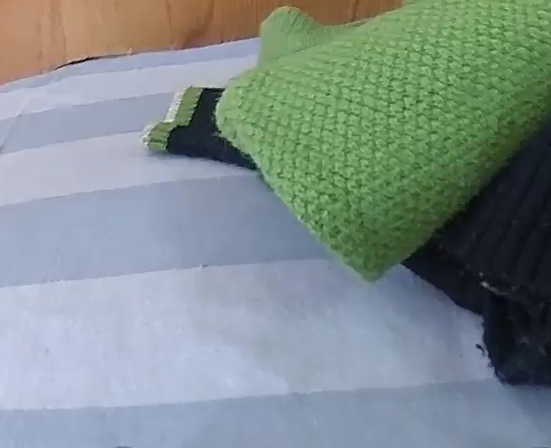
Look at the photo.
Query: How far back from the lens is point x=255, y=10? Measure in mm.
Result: Looks like 431 mm.
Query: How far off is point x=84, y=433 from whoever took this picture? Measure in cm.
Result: Maybe 15.2 cm.
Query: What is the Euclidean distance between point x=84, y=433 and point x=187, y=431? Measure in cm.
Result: Roughly 3.0 cm in a straight line.
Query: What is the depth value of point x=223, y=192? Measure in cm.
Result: The depth is 24.2 cm.
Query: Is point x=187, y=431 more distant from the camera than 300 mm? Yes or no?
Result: no
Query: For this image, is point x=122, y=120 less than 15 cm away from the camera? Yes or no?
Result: no
